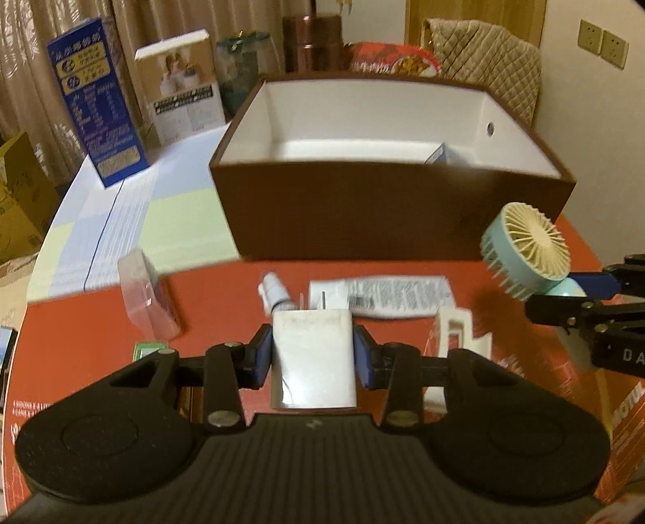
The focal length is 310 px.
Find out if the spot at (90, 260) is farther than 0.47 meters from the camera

no

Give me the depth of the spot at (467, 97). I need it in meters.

0.376 meters

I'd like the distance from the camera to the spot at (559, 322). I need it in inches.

5.4 inches

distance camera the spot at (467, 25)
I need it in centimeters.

49.1 centimeters

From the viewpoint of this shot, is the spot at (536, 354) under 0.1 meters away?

no

